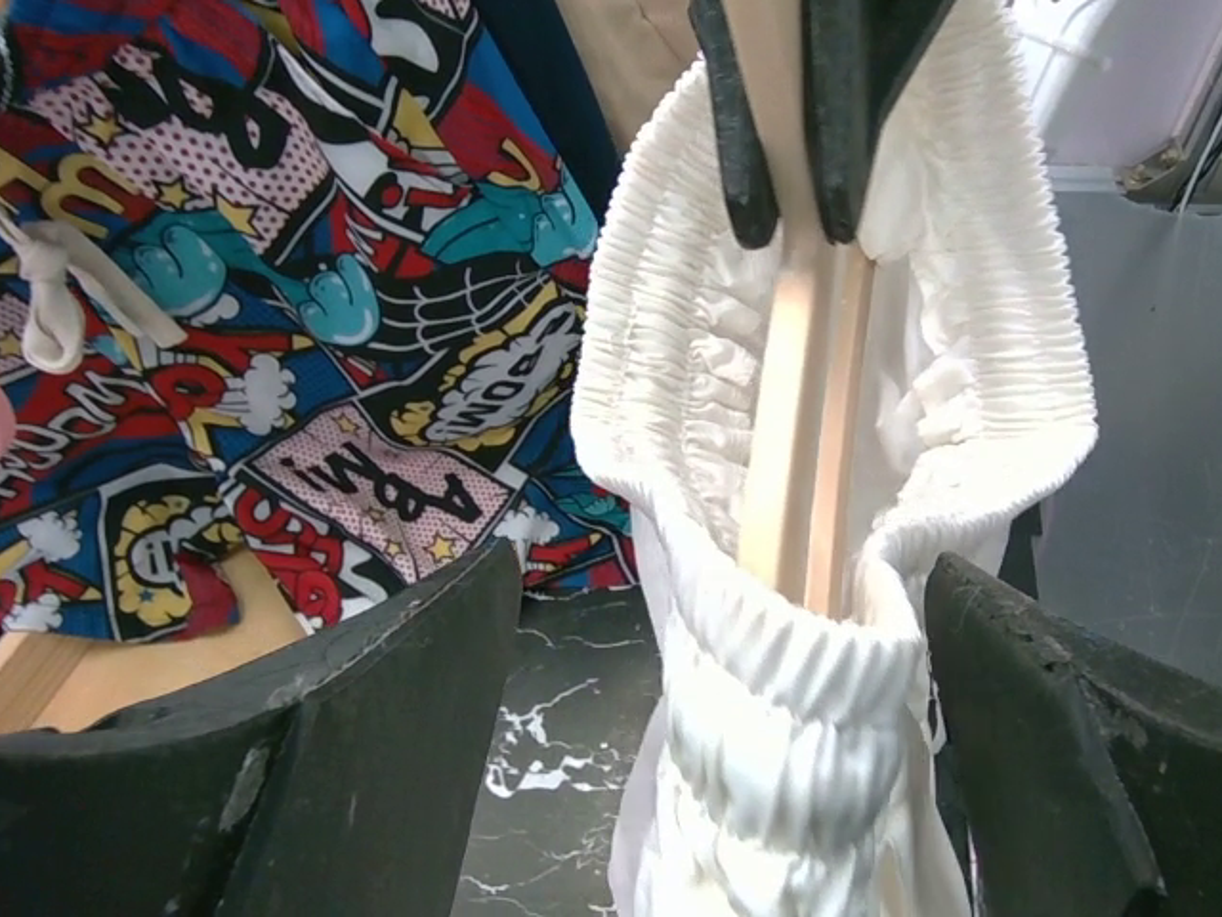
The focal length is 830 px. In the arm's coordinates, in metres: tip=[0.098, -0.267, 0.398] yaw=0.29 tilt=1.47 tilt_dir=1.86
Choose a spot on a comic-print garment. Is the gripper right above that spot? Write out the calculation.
Comic-print garment: at (289, 151)
Where the gripper would land: (750, 877)
Offset right in the picture ≈ -0.195 m
Offset up in the picture ≈ 0.250 m
Picture right, in the arm's axes = (cos(yaw), sin(yaw)) = (cos(0.29), sin(0.29)) = (0.958, 0.286)
Picture up, in the arm's axes = (-sin(yaw), cos(yaw)) = (-0.286, 0.958)
Move = offset right · picture right + offset up · picture up = -0.195 · (0.958, 0.286) + 0.250 · (-0.286, 0.958) = (-0.258, 0.184) m
Target = tip + move = (0.098, -0.267) + (-0.258, 0.184) = (-0.160, -0.083) m
Length of the move = √((-0.258)² + 0.184²) = 0.317 m
Lined up (within 0.02 m)? 0.317 ≥ 0.02, so no
